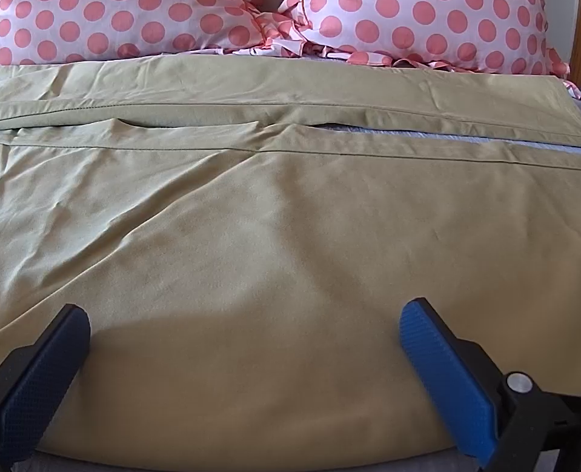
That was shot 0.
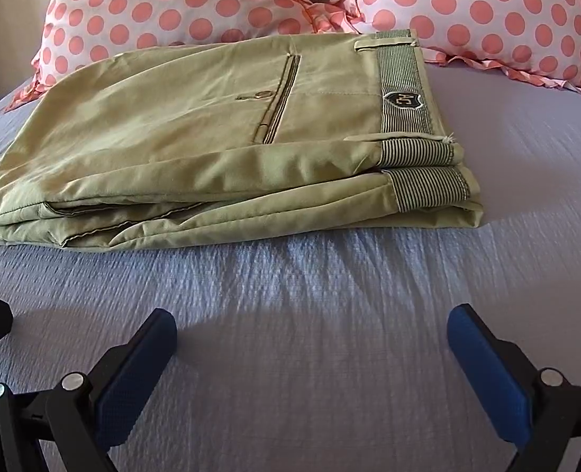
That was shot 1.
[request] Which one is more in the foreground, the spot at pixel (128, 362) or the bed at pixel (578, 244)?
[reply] The spot at pixel (128, 362) is closer.
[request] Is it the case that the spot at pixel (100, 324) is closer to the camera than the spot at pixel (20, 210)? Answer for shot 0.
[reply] Yes
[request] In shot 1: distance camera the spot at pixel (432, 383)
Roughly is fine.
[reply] Estimated at 9 centimetres.
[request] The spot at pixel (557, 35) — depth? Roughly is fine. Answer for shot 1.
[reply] Depth: 23 centimetres.
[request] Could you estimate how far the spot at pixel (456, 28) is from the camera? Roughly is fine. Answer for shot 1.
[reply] Roughly 27 centimetres from the viewpoint.
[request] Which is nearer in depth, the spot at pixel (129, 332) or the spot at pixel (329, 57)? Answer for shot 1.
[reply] The spot at pixel (129, 332) is nearer.
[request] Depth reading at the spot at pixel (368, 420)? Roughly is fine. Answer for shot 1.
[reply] 9 centimetres from the camera.
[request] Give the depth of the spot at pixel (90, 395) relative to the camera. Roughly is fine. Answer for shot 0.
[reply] I'd estimate 9 centimetres.
